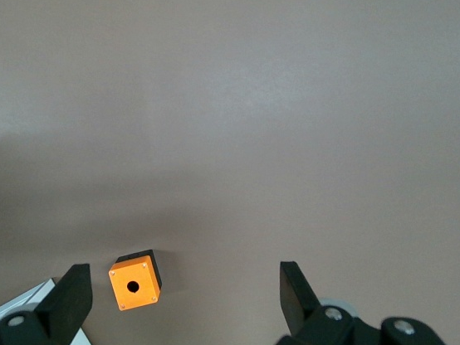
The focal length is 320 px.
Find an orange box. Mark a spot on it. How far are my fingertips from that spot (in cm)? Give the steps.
Where the fingertips would meet: pixel (186, 268), depth ≈ 16.4 cm
Orange box: pixel (134, 274), depth ≈ 57.4 cm
Ahead = object depth − fingertip depth = 57.4 − 16.4 = 41.0 cm
Right of the fingertips ≈ -12.0 cm
Down from the fingertips ≈ 16.2 cm
Distance = √(ahead² + right² + down²) = √(41.0² + (-12.0)² + 16.2²) = 45.7 cm
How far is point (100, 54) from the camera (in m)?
0.603
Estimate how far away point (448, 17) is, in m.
0.588
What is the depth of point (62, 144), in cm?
61.9
